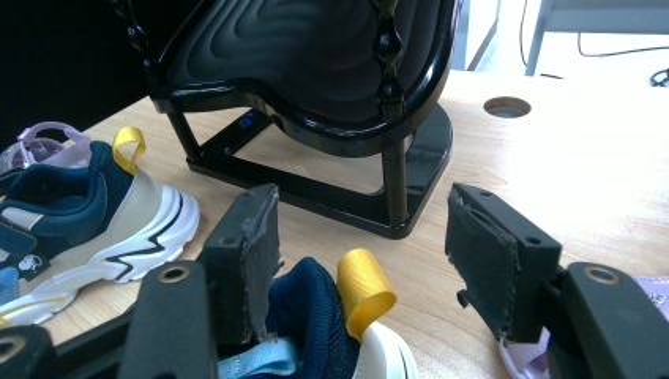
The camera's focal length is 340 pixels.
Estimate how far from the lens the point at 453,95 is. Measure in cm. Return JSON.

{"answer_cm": 42.7}

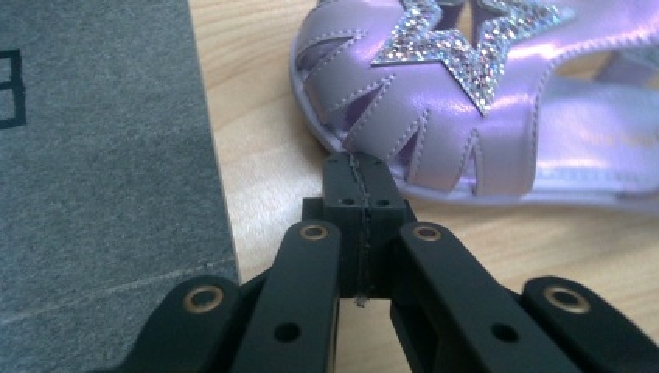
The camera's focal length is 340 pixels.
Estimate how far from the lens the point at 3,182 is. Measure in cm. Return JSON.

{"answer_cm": 67.9}

